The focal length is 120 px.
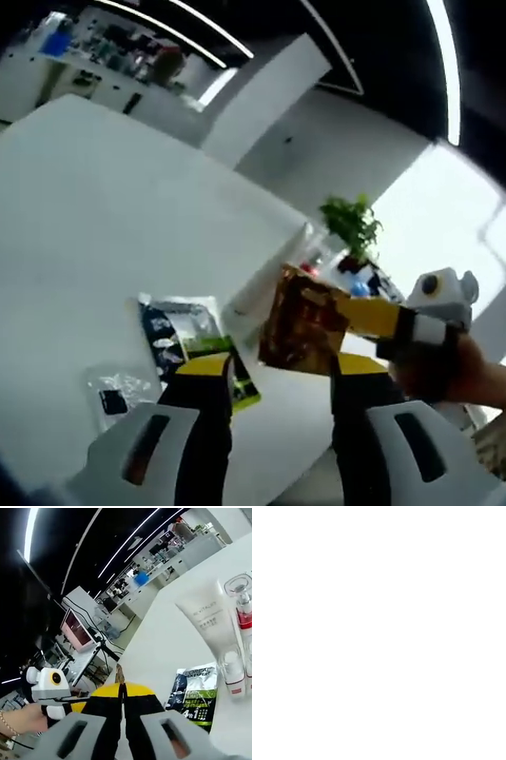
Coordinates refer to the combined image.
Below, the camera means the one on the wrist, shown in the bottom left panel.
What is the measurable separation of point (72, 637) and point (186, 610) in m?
0.76

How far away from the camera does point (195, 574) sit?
0.66 meters

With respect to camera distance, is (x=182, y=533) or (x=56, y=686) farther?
(x=182, y=533)

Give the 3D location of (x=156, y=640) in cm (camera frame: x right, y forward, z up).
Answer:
(12.6, 49.4, -2.6)

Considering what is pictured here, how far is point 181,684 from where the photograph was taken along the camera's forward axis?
0.25m

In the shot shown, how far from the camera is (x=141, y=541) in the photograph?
4145 mm

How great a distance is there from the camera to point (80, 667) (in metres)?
0.57

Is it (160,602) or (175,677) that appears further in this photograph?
(160,602)

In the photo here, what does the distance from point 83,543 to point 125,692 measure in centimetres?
367.1

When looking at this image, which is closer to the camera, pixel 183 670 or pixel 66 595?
pixel 183 670

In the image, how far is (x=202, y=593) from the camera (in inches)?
4.22

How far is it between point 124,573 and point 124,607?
7.102 feet

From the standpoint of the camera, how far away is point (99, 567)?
14.349 feet

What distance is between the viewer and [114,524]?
243.8 centimetres

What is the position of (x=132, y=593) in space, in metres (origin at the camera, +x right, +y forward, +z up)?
(0.163, 2.817, 0.966)

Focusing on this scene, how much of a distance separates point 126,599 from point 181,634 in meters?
2.80

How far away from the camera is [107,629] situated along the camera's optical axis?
3.96m
